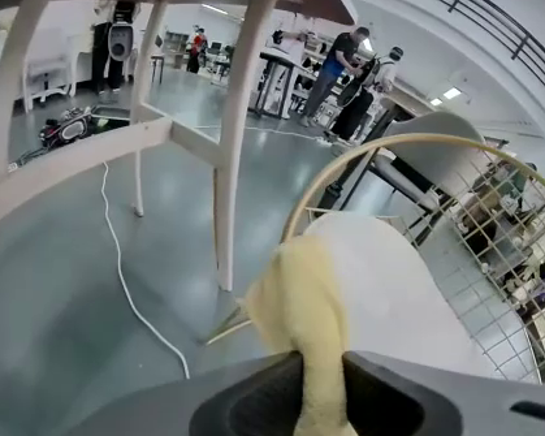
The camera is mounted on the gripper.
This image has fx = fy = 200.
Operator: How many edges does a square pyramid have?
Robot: Eight edges
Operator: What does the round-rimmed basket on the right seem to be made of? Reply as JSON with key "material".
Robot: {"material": "metal wire"}
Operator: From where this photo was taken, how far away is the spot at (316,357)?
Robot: 0.078 metres
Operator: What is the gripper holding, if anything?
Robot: The gripper is holding a pale yellow cloth between its black fingers.
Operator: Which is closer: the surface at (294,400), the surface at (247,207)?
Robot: The surface at (294,400)
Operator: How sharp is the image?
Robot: The image is somewhat soft and blurry, especially in the background.
